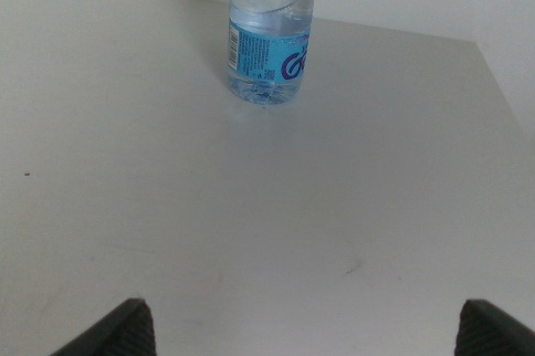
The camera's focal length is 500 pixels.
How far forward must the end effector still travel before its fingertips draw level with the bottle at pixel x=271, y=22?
Something like 303 mm.
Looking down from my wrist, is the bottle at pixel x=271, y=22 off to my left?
yes
